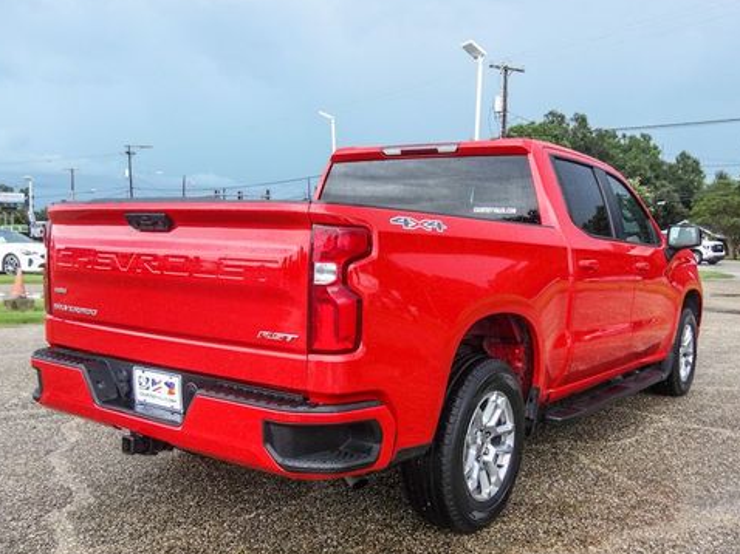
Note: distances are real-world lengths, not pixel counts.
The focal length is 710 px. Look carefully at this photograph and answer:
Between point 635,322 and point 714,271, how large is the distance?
95.1 feet

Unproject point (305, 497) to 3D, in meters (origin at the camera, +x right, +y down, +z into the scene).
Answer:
(-0.33, 1.13, 3.63)

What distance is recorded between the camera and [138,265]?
3039mm

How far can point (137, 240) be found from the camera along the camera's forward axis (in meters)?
3.06

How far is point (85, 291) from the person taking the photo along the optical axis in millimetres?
3326

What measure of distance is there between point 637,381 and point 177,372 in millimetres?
3384

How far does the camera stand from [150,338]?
9.89ft

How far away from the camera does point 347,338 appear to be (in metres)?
2.52

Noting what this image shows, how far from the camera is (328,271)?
8.24 feet

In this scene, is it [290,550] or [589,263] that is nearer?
[290,550]

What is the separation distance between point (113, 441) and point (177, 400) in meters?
1.91

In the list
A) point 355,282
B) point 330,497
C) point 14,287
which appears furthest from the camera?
point 14,287

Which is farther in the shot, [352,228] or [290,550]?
[290,550]

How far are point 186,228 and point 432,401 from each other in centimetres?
122

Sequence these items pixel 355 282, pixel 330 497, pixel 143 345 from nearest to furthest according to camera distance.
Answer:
pixel 355 282 < pixel 143 345 < pixel 330 497

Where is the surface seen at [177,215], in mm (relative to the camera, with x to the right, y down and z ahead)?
(-778, -246, 2891)

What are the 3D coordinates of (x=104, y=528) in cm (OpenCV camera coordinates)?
(-122, 116, 325)

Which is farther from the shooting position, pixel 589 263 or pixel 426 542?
pixel 589 263

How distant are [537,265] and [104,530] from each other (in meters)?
2.41

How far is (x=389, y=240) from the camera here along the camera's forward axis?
2.63 meters

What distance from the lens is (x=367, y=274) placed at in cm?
255

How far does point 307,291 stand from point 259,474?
71.7 inches

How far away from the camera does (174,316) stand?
115 inches
